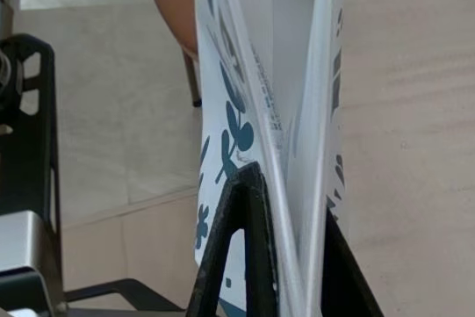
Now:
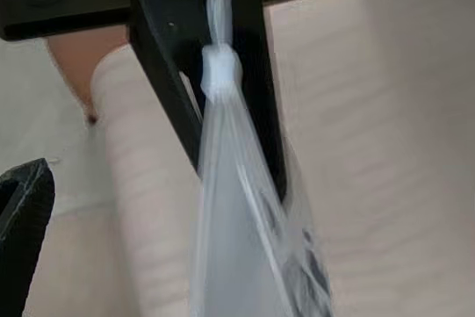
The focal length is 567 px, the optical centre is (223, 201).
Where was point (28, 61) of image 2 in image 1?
[139, 52]
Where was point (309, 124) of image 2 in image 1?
out of view
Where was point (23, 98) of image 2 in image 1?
[132, 85]
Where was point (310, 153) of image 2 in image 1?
out of view
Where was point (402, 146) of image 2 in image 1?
out of view
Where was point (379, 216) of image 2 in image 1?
out of view
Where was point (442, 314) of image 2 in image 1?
out of view
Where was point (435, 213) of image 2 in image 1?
out of view
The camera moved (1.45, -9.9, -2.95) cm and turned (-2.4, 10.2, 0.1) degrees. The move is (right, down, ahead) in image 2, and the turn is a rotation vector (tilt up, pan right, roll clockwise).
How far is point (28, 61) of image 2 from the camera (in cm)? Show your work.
Match in image 1: (139, 52)
Lens distortion: small
Corrected for the turn = (139, 52) rotated by (2.4, -10.2, -0.1) degrees = (30, 19)
Shift in y = 19 - 61 = -42 px
Pixels from centre = 19 - 201 = -182 px
Depth = (focal length × move down - pixels from centre × move ahead) / shift = (567 × (-9.9) - (-182) × (-2.95)) / (-42) = (-5613.3 - 536.9) / (-42) = -6150.2 / (-42) = 146.4 cm
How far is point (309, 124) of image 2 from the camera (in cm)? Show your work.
Match in image 1: out of view, so can't triangulate
Depth by eye ≈ 34.1 cm
